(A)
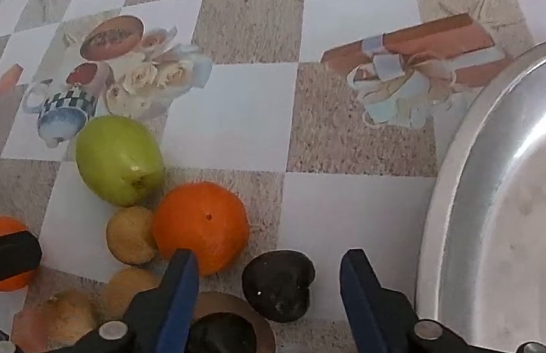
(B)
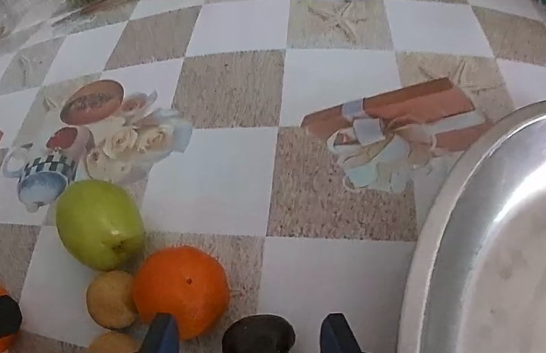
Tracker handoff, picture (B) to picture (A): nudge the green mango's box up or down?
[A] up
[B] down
[A]
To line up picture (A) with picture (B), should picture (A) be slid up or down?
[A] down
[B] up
[A]
